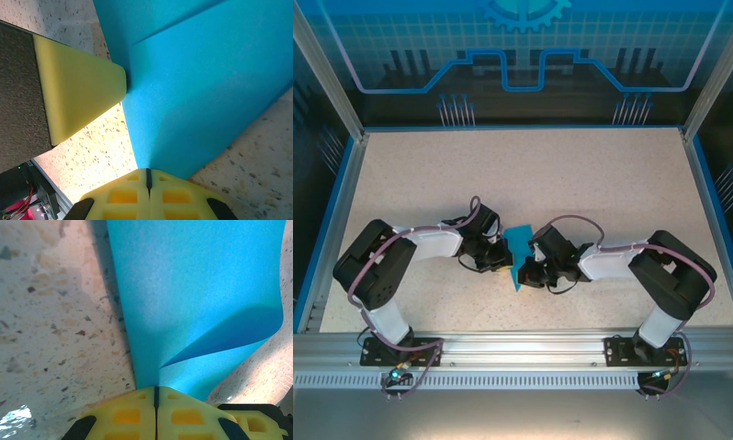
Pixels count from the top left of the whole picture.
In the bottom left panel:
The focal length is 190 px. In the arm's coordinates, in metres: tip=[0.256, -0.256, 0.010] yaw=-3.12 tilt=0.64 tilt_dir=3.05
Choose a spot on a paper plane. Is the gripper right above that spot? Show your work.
Paper plane: pixel (192, 279)
Going straight down, the gripper lands at: (154, 392)
Error right in the image ≈ 0.019 m
Error up in the image ≈ 0.055 m
Image right, in the arm's axes = (cos(yaw), sin(yaw)) = (cos(-3.12), sin(-3.12)) = (-1.000, -0.022)
Image up, in the arm's axes = (-sin(yaw), cos(yaw)) = (0.022, -1.000)
Move = error right × image right + error up × image up = 0.019 × (-1.000, -0.022) + 0.055 × (0.022, -1.000) = (-0.018, -0.055) m
New position = tip + move = (0.256, -0.256) + (-0.018, -0.055) = (0.238, -0.311) m
Length of the move = √((-0.018)² + (-0.055)²) = 0.058 m
Lined up (within 0.02 m)? 0.058 ≥ 0.02, so no
